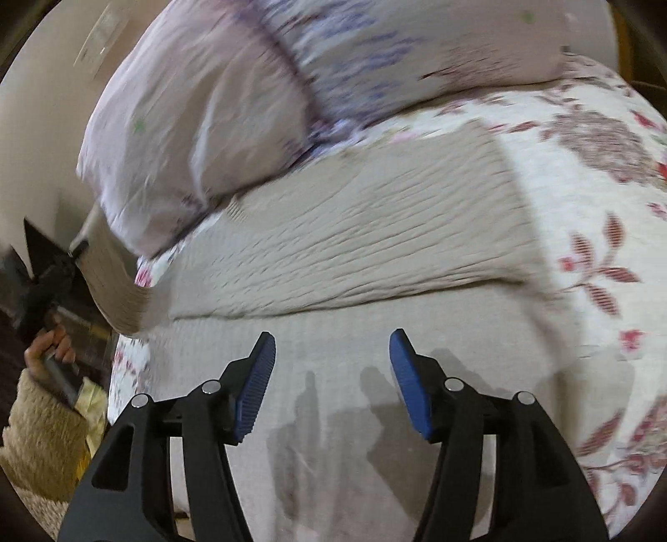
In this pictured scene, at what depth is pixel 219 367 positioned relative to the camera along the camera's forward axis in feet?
0.71

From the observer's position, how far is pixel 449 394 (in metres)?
0.07

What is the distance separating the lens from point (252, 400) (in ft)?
0.27

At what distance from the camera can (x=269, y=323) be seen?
0.697 ft

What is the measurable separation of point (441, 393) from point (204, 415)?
75mm

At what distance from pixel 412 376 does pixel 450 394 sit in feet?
0.06

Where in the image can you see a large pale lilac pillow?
(250,95)

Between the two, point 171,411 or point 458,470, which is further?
point 171,411

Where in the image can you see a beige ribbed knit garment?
[375,250]

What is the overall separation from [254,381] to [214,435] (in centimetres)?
3.2

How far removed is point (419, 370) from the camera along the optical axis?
0.283 feet

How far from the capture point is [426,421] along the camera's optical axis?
67 mm

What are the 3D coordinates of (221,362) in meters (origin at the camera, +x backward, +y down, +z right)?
(-0.218, 0.082, -0.110)

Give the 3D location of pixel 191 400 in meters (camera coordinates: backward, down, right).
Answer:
(-0.067, 0.041, -0.047)

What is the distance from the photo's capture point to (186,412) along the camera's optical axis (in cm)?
6.1

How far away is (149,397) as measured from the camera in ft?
0.21

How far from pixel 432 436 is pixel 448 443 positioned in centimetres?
1.2

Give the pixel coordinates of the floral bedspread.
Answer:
(592, 195)
